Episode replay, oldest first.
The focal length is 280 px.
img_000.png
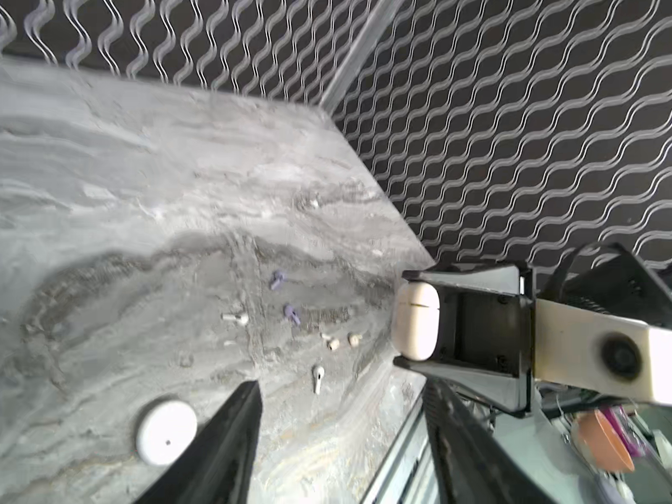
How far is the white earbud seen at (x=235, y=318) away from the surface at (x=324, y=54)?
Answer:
71.1 cm.
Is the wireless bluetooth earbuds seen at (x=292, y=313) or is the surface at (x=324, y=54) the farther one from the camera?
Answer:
The surface at (x=324, y=54).
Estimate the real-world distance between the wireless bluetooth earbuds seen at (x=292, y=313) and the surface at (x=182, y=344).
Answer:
14.8 cm.
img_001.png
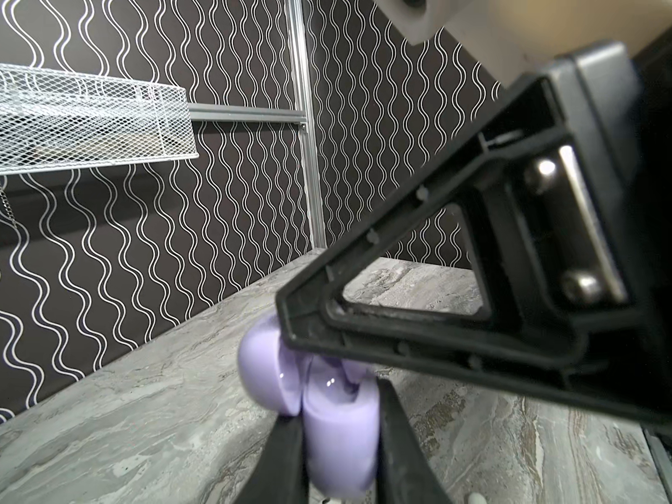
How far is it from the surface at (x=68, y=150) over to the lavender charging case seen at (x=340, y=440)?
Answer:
47.3 cm.
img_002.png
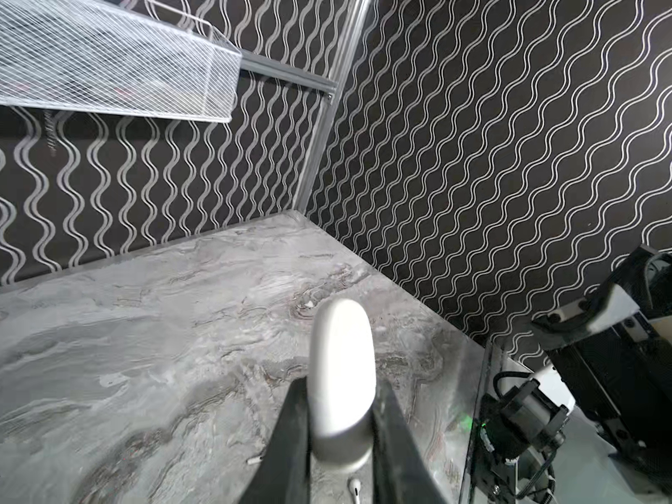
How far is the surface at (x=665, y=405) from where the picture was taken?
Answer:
18.1 cm.
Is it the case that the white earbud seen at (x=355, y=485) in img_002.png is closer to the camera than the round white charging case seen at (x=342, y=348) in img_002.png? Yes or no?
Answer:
No.
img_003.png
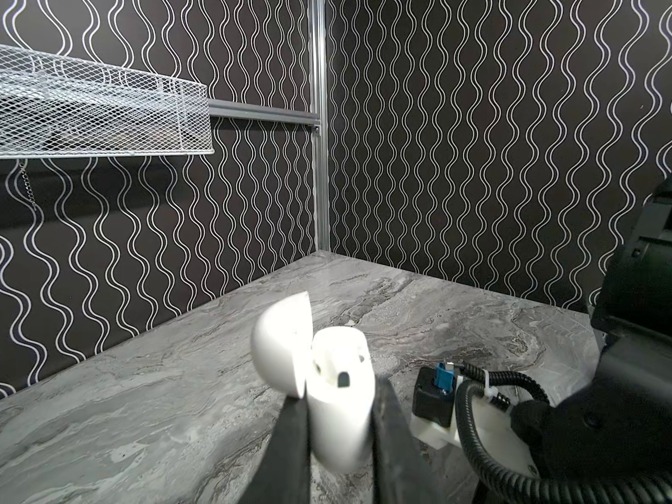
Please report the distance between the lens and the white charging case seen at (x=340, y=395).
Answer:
7.9 cm.
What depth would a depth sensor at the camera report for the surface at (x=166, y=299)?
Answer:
61.6 cm.
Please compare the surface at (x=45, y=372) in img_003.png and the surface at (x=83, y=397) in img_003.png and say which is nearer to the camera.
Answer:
The surface at (x=83, y=397) in img_003.png.
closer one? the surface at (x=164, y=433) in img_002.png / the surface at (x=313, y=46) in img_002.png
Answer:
The surface at (x=164, y=433) in img_002.png.
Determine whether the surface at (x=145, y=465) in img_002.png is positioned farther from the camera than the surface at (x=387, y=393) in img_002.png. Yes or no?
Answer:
Yes.
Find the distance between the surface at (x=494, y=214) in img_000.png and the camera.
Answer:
69.3 cm.
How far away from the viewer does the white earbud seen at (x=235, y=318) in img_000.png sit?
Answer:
38.4 cm.
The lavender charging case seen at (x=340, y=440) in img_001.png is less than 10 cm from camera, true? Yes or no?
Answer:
Yes.
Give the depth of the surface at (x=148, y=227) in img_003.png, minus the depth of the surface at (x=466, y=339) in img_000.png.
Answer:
35.0 cm.
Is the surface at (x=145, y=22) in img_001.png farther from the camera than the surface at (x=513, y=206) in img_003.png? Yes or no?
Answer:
No.
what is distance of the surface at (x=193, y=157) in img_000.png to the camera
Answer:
48.7 cm.
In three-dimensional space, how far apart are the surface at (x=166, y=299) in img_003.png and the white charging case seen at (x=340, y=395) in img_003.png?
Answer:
64.8 cm.
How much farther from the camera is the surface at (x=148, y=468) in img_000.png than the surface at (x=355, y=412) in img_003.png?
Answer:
19.9 cm.
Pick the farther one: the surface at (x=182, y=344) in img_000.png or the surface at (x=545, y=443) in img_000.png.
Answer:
The surface at (x=545, y=443) in img_000.png.
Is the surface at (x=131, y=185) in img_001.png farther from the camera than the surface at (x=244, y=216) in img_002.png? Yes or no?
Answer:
No.
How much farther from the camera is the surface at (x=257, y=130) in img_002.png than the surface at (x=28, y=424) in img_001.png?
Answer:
32.3 cm.
